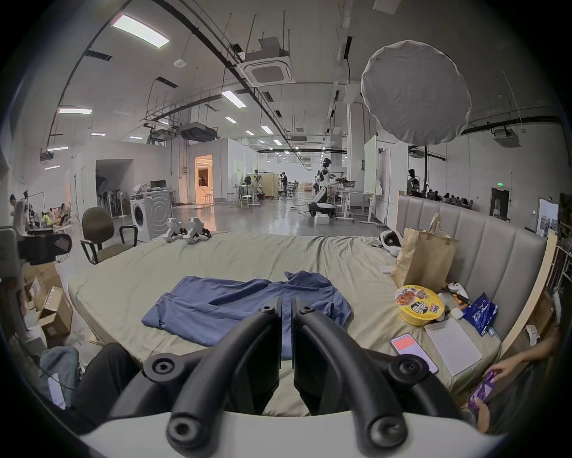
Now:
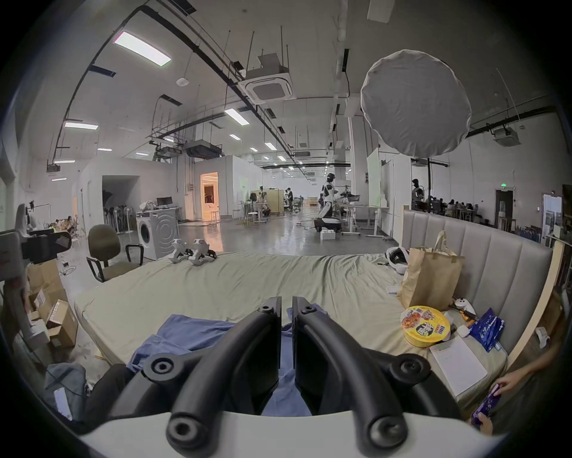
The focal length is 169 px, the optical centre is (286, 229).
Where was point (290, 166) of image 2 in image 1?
[286, 151]
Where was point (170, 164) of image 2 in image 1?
[165, 147]
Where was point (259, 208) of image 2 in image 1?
[253, 191]
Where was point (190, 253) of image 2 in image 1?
[185, 232]
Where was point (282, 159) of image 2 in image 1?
[278, 143]
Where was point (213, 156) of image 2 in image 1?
[208, 138]
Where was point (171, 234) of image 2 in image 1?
[165, 216]
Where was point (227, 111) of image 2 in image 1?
[224, 93]
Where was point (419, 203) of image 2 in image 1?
[414, 193]
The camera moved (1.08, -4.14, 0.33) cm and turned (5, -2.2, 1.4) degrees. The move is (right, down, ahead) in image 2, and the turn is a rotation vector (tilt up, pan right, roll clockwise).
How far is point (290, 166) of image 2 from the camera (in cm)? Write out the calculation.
Same point in image 1: (286, 151)
Lens distortion: too large to triangulate
Depth by eye ≈ 724.2 cm
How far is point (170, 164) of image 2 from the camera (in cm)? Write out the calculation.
Same point in image 1: (165, 147)
Lens distortion: too large to triangulate
Depth by eye ≈ 645.7 cm
